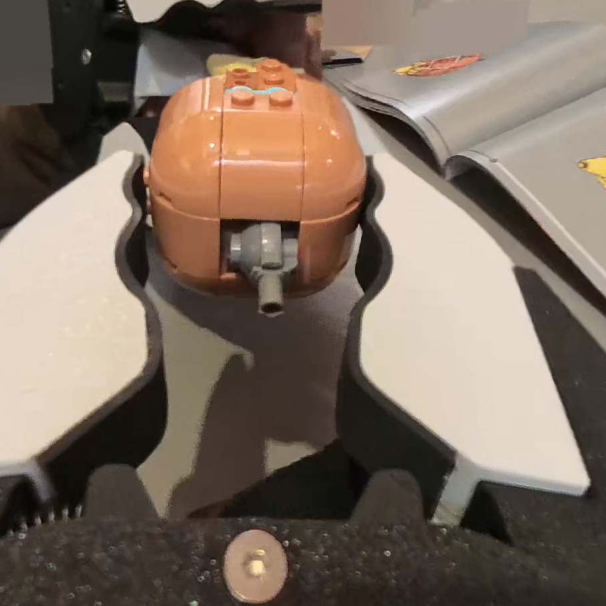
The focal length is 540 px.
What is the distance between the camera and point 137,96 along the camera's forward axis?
0.19m

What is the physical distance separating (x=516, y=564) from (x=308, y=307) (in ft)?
0.65

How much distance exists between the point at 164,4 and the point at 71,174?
21.1cm

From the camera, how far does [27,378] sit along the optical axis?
72mm

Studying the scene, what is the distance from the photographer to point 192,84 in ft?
0.37

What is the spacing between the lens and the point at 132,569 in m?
0.06

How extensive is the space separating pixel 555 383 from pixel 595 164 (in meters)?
0.20

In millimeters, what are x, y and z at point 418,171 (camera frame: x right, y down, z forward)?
(64, -76, 300)

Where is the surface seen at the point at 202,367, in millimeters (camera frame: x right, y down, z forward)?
(-46, 26, 248)

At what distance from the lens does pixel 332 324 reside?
9.71 inches

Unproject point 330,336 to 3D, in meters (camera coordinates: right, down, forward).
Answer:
(0.010, 0.012, 0.242)

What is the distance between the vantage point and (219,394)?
9.31 inches

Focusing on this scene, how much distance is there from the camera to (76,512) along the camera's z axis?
0.240ft

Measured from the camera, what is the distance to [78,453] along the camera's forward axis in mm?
68

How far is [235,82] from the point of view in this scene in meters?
0.11
